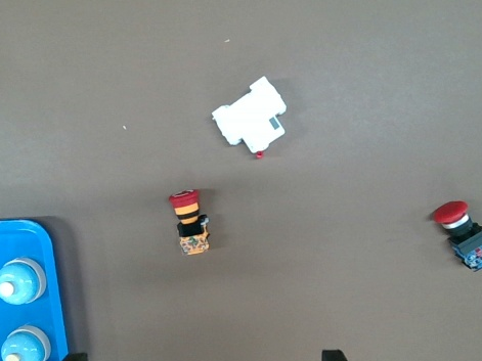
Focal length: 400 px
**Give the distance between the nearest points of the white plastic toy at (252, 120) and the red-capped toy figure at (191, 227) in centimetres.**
About 7.1 centimeters

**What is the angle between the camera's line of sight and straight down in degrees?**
About 8 degrees

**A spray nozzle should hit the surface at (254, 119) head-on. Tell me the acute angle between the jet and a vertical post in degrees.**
About 1 degree

